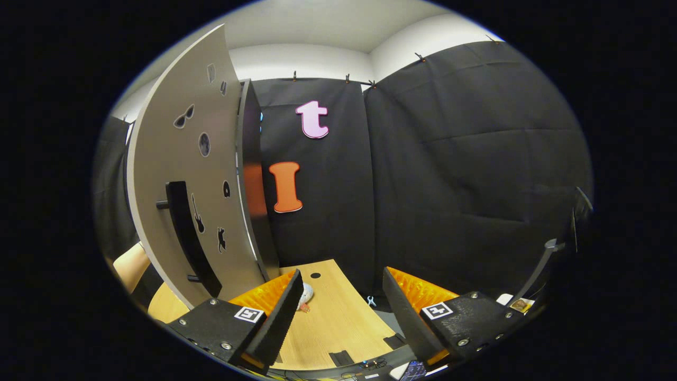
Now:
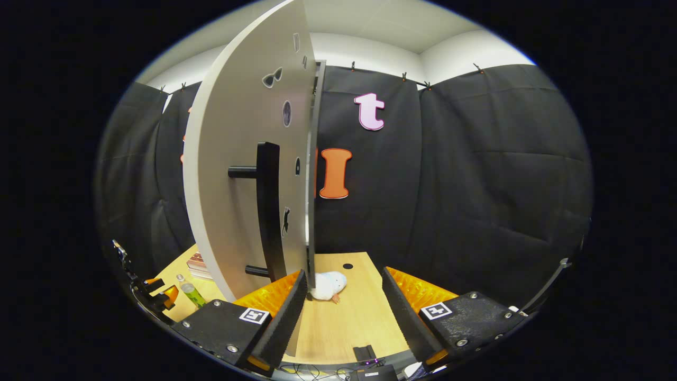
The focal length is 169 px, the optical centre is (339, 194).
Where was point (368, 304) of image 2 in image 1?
[339, 311]
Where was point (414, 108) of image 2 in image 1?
[359, 109]
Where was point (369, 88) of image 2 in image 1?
[311, 96]
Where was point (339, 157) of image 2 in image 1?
[287, 170]
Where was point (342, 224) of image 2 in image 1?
[303, 235]
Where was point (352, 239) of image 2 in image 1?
[315, 249]
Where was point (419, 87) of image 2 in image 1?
[363, 86]
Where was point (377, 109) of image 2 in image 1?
[320, 116]
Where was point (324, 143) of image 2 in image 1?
[270, 159]
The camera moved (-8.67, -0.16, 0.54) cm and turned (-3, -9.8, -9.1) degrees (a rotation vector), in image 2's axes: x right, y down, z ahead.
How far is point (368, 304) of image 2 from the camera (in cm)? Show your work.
In image 1: (339, 311)
Lens distortion: too large to triangulate
Depth by eye ≈ 44.5 cm
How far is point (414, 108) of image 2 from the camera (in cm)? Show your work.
In image 1: (359, 109)
Lens distortion: too large to triangulate
Depth by eye ≈ 79.6 cm
